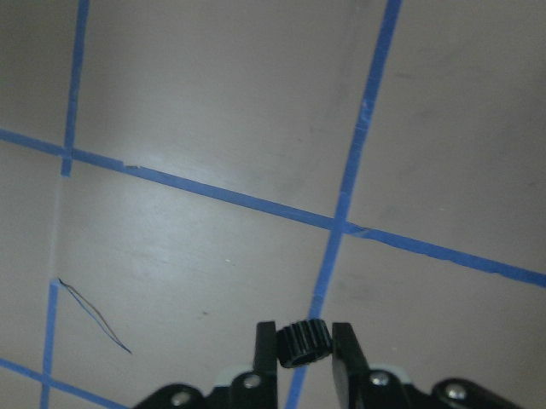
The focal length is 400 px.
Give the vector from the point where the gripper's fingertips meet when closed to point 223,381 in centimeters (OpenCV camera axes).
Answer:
(-2.6, -0.8, -4.8)

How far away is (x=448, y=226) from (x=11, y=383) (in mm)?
432

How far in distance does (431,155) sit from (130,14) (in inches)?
9.90

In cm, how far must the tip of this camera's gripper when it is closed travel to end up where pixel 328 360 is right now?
3.5

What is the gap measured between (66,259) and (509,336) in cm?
37.0

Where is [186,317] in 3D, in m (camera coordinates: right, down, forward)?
(-0.076, 0.097, 0.342)

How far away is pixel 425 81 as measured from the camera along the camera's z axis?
0.909 feet

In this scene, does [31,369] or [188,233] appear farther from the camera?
[31,369]

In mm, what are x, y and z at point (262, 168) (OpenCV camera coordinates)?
(-10, -28, 308)

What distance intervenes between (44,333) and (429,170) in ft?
1.213

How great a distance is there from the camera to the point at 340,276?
1.021ft

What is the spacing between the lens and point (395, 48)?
0.277 metres

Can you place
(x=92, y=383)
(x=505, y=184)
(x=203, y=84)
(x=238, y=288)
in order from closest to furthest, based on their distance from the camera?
1. (x=505, y=184)
2. (x=203, y=84)
3. (x=238, y=288)
4. (x=92, y=383)

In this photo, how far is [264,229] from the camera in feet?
1.038

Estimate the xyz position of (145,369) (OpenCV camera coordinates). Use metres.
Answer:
(-0.117, 0.149, 0.358)

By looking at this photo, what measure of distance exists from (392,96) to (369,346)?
7.61 inches

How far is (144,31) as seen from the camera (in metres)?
0.308

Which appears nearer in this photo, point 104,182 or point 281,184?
point 281,184

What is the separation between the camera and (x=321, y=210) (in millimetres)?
305

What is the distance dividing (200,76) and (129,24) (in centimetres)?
7.0

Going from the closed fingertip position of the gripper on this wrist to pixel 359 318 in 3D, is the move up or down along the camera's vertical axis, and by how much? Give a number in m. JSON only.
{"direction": "down", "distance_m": 0.032}

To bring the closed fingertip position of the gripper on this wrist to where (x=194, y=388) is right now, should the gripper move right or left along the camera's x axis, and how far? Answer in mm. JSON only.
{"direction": "left", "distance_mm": 34}

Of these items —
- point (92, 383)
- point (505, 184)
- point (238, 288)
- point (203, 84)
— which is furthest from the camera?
point (92, 383)

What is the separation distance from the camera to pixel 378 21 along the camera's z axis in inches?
10.87

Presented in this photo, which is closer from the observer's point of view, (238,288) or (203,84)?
(203,84)

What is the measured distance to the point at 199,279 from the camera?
334 millimetres

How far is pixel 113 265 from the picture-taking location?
1.137ft
